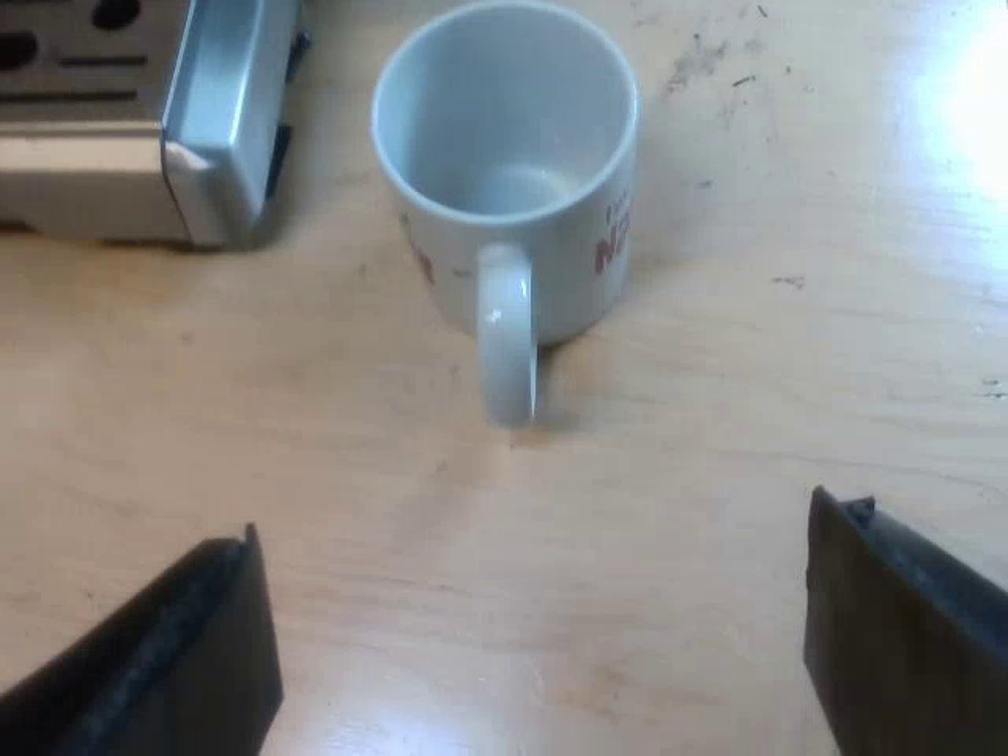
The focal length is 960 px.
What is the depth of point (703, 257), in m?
0.377
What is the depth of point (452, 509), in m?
0.346
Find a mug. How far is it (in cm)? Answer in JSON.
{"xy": [506, 111], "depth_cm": 34.8}
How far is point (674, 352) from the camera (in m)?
0.363
